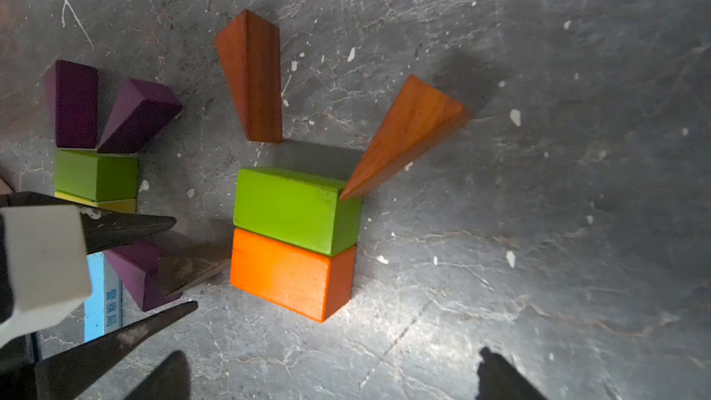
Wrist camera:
Operator: Would the hand remain short of the orange brick at [286, 271] following a 4 cm forward move along its axis? (Y/N)
Robot: Y.
Operator: Is the orange brick at [286, 271] left or right of the robot hand? Tell me briefly.
Robot: I'd say left.
Operator: How much more must the gripper move forward for its fingers to be level with the glossy green brick at [291, 208] in cm? Tell me briefly.
Robot: Approx. 8.3 cm.
Operator: How much left-right adjustment before the fingers are lined up with the glossy green brick at [291, 208] in cm? Tell me briefly.
Robot: Approximately 2.5 cm left.
